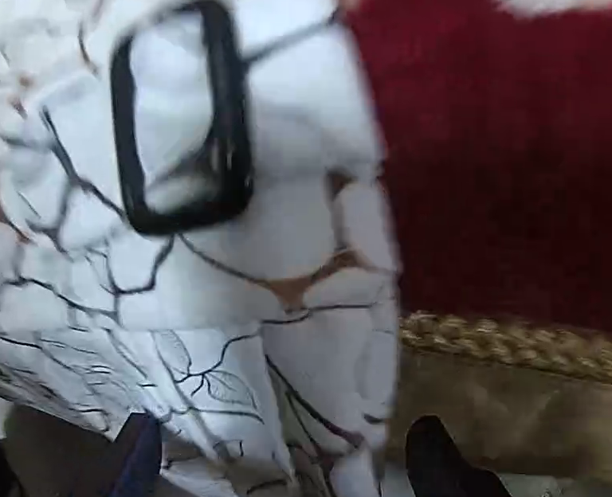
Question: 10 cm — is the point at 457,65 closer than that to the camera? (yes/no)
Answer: yes

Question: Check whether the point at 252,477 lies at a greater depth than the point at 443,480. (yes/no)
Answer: yes

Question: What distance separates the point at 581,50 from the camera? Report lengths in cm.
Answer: 7.9 cm

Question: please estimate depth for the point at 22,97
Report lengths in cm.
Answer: 9.1 cm

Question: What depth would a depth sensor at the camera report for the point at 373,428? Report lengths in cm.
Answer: 9.0 cm

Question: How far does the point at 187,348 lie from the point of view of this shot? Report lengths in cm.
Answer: 9.3 cm

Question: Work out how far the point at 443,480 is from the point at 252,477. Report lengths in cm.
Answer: 4.6 cm

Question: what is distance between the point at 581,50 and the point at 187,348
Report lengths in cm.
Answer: 9.7 cm

